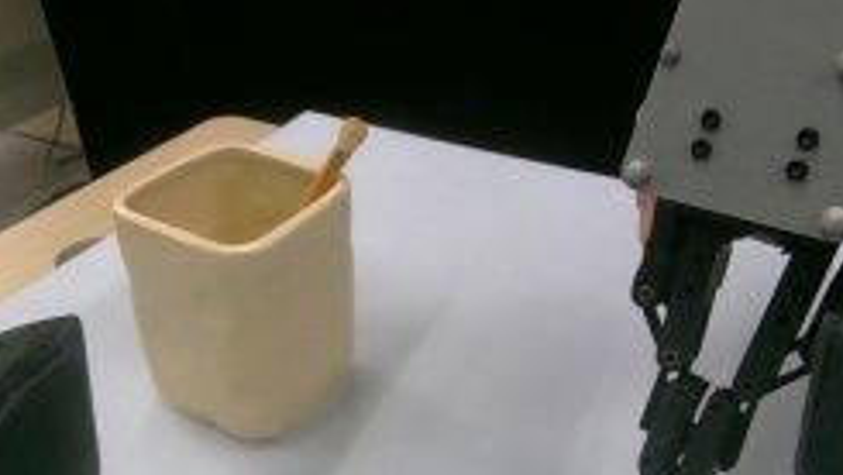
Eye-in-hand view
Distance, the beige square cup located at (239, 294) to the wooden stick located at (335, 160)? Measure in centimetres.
approx. 7.4 centimetres
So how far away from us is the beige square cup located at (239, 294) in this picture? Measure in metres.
approx. 0.296 metres
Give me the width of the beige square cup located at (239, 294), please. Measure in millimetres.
approx. 98 millimetres
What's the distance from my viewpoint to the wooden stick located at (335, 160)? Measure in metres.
approx. 0.323 metres
